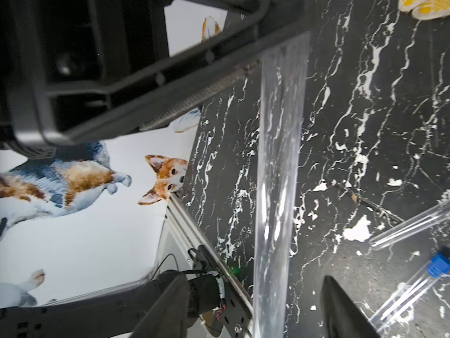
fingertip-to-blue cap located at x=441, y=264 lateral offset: right by 7.2 in
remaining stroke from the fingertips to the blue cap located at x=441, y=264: 4.0 in
